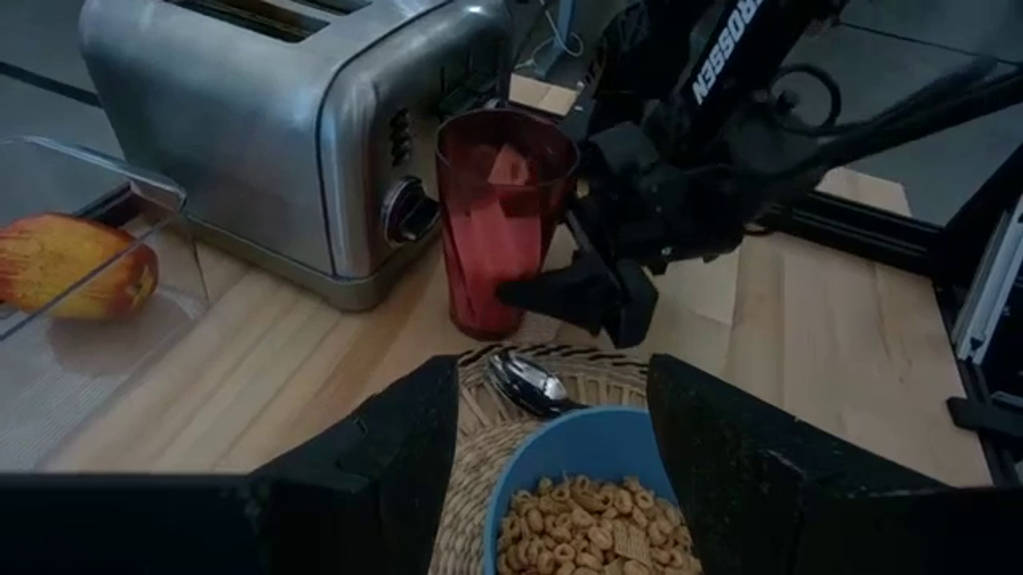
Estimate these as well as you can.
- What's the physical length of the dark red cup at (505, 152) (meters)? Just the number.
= 0.163
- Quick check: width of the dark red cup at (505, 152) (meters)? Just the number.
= 0.072
